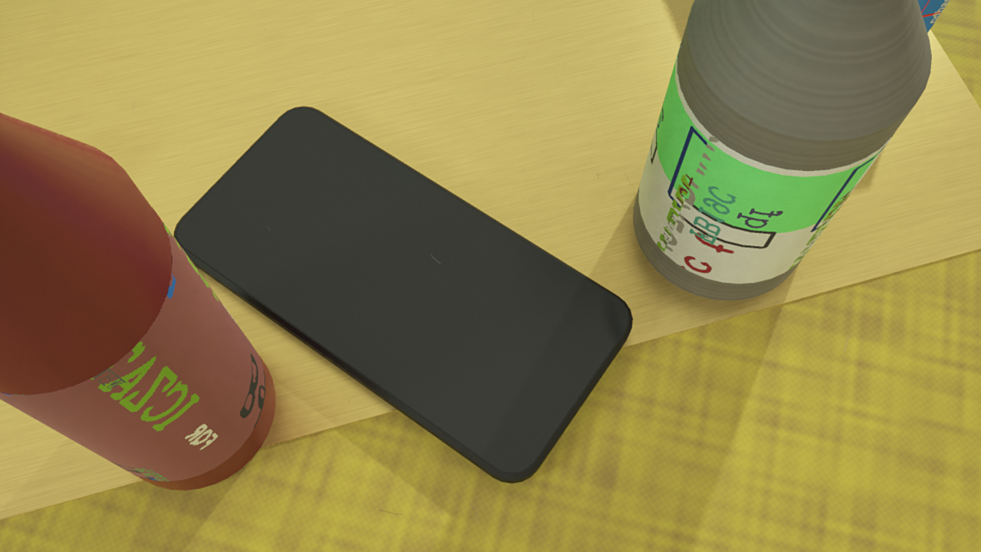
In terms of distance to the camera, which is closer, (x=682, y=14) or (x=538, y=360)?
(x=538, y=360)

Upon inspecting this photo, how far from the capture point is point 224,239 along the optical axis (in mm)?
313

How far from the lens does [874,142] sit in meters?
0.23

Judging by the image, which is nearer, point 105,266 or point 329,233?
point 105,266

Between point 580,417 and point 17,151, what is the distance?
19.2 cm

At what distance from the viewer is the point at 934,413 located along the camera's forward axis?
29.4 centimetres

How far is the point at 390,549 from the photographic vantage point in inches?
10.88

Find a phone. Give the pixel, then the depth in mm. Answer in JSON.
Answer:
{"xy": [408, 290], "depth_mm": 304}

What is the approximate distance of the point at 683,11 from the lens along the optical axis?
0.37 metres

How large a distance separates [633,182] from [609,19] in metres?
0.08

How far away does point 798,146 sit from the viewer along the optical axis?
0.728ft

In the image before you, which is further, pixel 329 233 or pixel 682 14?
pixel 682 14

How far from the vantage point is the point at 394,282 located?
0.31 m

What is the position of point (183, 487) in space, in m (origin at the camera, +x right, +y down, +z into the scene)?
(-0.099, 0.068, 0.280)

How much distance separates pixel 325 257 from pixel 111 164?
0.12 metres

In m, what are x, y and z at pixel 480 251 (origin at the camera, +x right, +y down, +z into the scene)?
(-0.003, -0.009, 0.310)

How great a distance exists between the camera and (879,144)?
0.23 meters

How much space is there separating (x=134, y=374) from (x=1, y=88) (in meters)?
0.21
